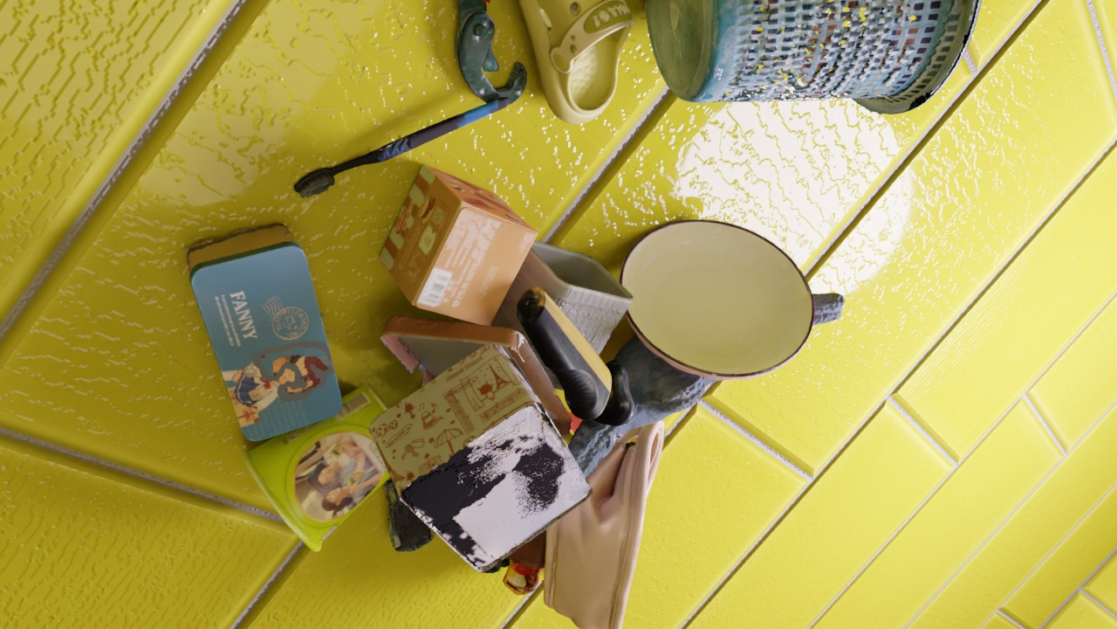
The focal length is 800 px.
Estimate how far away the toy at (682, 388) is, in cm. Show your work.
Edge pixels: (575, 460), (840, 294)
True size ≈ 32.8 cm
Size in the image = √((840 - 575)² + (460 - 294)²) = 313 px
Distance = focal length × true size / size in the image = 800 × 32.8 / 313 = 83.8 cm
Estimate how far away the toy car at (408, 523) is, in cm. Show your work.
Edge pixels: (384, 484), (430, 542)
True size ≈ 7.6 cm
Size in the image = √((430 - 384)² + (542 - 484)²) = 74 px
Distance = focal length × true size / size in the image = 800 × 7.6 / 74 = 82.2 cm
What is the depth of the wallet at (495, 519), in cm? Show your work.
Edge pixels: (474, 567), (547, 506)
True size ≈ 10.0 cm
Size in the image = √((547 - 474)² + (567 - 506)²) = 95 px
Distance = focal length × true size / size in the image = 800 × 10.0 / 95 = 84.2 cm
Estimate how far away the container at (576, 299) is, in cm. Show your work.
Edge pixels: (511, 284), (624, 315)
True size ≈ 11.2 cm
Size in the image = √((624 - 511)² + (315 - 284)²) = 117 px
Distance = focal length × true size / size in the image = 800 × 11.2 / 117 = 76.6 cm
